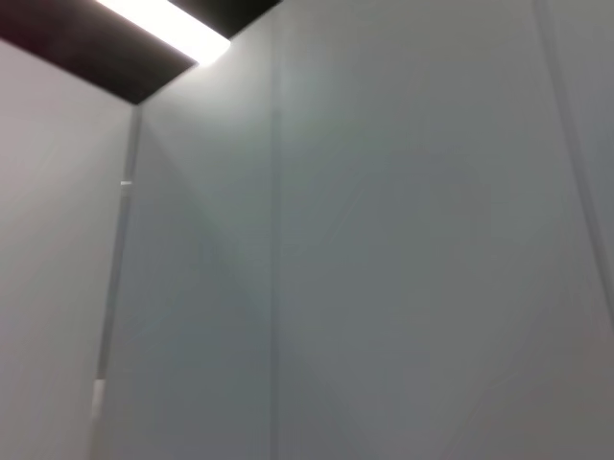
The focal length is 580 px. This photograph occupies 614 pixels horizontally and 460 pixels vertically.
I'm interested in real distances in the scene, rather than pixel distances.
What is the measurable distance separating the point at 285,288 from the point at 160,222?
1.085ft

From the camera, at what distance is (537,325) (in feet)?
1.646

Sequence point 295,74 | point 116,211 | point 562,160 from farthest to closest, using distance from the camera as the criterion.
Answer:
point 116,211 > point 295,74 > point 562,160

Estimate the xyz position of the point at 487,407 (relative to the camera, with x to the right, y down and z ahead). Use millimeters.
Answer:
(153, 155, 514)

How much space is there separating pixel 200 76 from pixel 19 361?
0.526m

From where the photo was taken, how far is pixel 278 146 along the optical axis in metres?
0.795

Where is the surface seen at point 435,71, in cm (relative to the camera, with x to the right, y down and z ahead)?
(13.1, -17.3, 63.1)

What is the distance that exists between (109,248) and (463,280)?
0.667m

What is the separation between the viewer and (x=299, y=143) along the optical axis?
765 mm

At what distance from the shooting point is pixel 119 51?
8.293ft

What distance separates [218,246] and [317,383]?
0.903 ft

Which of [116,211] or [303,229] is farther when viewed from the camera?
[116,211]

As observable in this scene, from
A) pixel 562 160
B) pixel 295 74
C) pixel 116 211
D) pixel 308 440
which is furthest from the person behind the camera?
pixel 116 211

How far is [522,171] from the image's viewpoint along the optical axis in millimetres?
544

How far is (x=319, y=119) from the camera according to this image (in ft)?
2.453

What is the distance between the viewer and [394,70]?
673 millimetres

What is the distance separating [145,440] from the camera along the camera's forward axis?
0.846 m

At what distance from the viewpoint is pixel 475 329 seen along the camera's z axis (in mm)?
540

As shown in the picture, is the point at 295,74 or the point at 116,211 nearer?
the point at 295,74

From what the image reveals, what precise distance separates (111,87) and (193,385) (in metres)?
2.236

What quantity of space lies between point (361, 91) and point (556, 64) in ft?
0.779

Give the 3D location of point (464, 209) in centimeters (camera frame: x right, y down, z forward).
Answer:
(15.0, -2.2, 57.7)

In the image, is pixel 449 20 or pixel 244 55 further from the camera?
pixel 244 55
